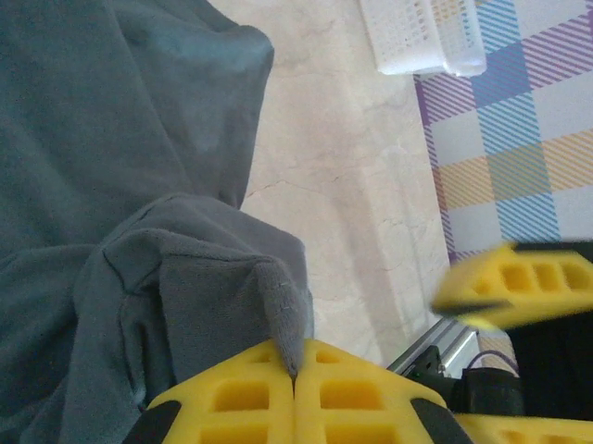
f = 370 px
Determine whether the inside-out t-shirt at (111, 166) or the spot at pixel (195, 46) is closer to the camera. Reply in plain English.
That would be the inside-out t-shirt at (111, 166).
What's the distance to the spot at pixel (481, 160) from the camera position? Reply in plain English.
Somewhere near 67.0 cm.
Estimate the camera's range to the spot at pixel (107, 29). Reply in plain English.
I'd estimate 22.8 cm.
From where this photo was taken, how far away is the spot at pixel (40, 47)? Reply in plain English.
It's roughly 20.5 cm from the lens.
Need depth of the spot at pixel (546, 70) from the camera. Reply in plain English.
It's about 59.1 cm away.
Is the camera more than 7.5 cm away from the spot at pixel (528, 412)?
Yes
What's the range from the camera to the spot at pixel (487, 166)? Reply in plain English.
It's about 66.4 cm away.
